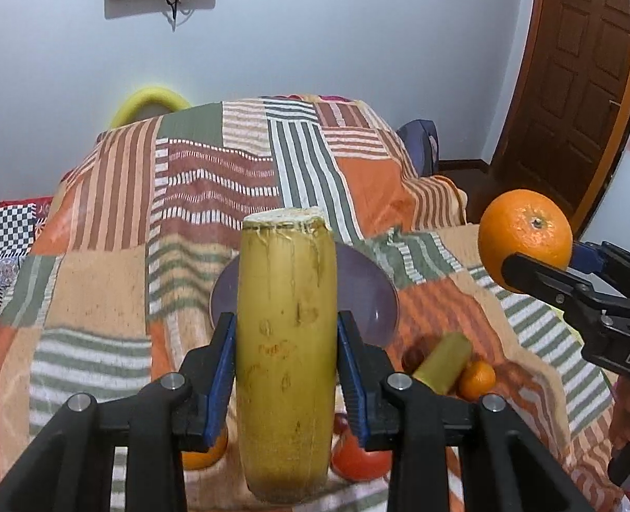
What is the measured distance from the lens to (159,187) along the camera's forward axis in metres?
0.405

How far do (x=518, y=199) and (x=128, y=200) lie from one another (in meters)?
0.443

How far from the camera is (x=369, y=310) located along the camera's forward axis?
333 mm

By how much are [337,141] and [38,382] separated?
58.3cm

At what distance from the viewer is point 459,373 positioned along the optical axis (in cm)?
26.2

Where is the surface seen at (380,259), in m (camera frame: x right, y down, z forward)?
(0.080, 0.005, 0.385)

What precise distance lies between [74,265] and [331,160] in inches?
16.81

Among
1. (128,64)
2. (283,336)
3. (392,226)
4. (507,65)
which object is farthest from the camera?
(507,65)

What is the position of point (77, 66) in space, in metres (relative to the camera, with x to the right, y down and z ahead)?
(-0.856, -0.690, 0.774)

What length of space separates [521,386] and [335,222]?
32.7cm

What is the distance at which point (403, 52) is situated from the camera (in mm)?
1299

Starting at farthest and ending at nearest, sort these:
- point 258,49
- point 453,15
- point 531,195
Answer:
1. point 453,15
2. point 258,49
3. point 531,195

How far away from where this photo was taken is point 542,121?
153.7 cm

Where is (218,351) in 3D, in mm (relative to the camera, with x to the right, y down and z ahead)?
(-28, 29, 89)

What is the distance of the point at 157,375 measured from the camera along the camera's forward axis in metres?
0.259

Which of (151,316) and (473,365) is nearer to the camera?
(473,365)

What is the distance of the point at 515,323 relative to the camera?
0.337 m

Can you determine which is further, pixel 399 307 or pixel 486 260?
pixel 399 307

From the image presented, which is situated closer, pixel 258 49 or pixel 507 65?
pixel 258 49

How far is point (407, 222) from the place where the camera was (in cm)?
48.6

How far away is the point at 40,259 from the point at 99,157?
191mm

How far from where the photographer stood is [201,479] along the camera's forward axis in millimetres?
193

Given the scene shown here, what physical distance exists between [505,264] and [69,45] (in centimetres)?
135.1
